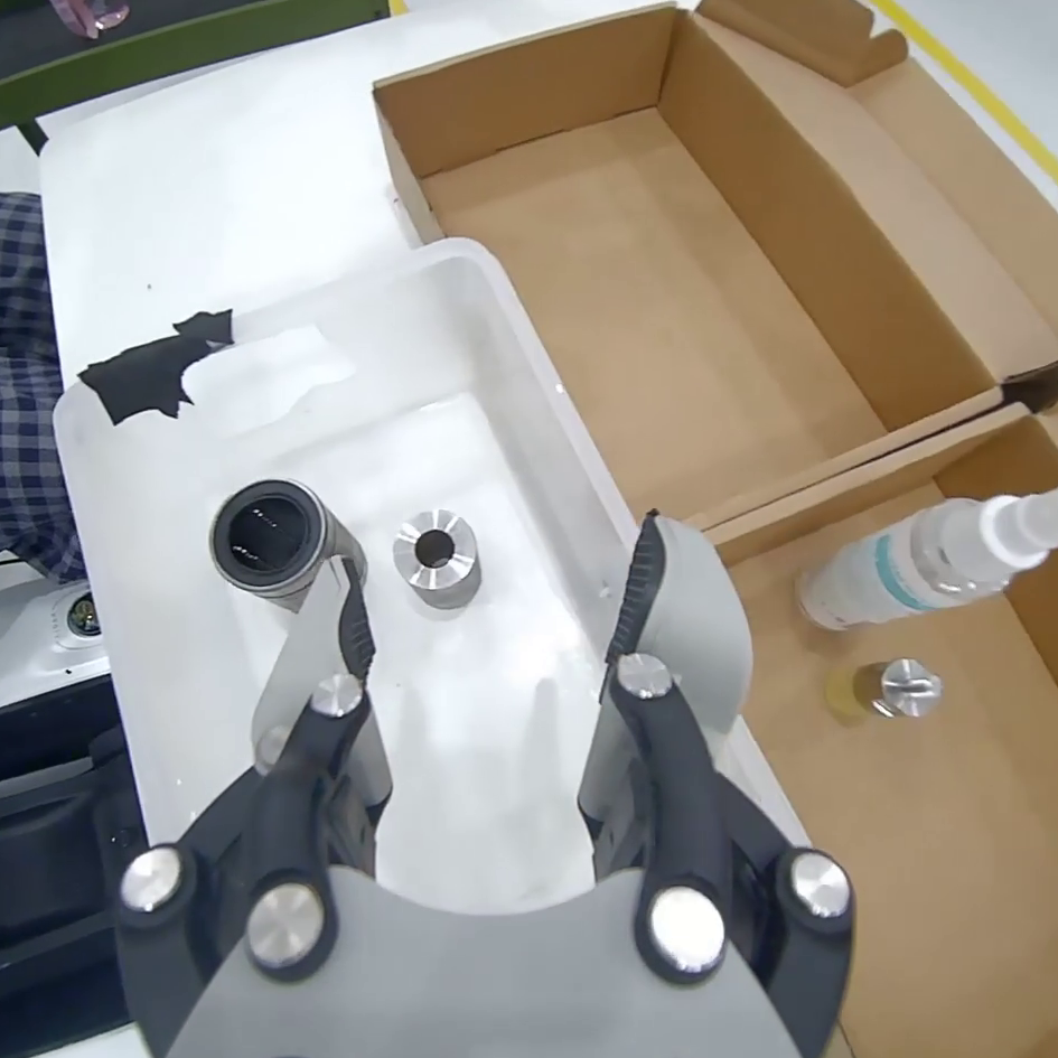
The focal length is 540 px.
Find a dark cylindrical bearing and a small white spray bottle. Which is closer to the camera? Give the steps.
Dark cylindrical bearing: pixel (272, 536), depth ≈ 25.7 cm
Small white spray bottle: pixel (963, 549), depth ≈ 17.6 cm
Compare the depths: 17.6 < 25.7
Closer to the camera: small white spray bottle
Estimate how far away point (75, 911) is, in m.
0.504
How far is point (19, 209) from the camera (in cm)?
44.6
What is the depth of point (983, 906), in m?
0.234
